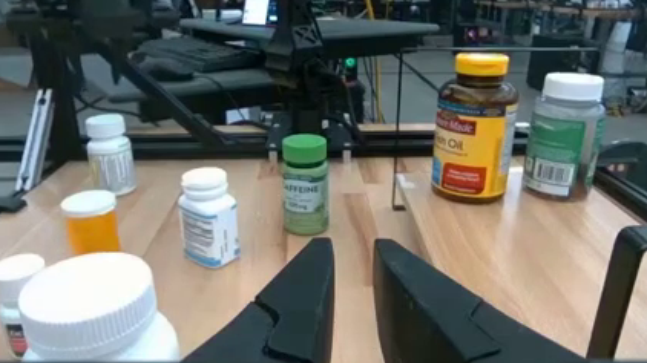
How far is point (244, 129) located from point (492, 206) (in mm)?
540

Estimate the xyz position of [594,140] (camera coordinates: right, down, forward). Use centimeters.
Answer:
(25.0, -3.9, 46.3)

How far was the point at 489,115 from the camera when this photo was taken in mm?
444

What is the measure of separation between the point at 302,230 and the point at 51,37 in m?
0.34

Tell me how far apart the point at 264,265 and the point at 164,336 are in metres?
0.25

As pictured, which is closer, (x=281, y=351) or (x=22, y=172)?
(x=281, y=351)

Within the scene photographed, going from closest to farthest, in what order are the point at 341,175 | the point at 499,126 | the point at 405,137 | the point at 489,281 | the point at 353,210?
the point at 489,281 → the point at 499,126 → the point at 353,210 → the point at 341,175 → the point at 405,137

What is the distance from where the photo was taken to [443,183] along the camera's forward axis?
0.48m

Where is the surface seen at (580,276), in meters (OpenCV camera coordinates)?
(0.186, 0.069, 0.365)

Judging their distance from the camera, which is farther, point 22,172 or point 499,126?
point 22,172

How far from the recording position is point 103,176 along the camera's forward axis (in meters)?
0.63

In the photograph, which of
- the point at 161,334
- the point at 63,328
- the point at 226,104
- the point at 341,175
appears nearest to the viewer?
the point at 63,328

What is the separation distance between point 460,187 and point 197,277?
0.842 feet

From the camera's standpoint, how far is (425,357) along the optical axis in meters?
0.07

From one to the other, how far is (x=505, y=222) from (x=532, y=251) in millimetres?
51

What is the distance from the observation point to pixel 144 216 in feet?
1.84

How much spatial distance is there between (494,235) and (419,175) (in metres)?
0.14

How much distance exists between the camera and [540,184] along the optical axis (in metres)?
0.49

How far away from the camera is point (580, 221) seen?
448 mm

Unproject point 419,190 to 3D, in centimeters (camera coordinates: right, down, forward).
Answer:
(9.7, 0.9, 50.8)

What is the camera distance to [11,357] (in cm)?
35.4

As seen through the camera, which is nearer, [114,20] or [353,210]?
[114,20]

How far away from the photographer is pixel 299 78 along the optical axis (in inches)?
27.21
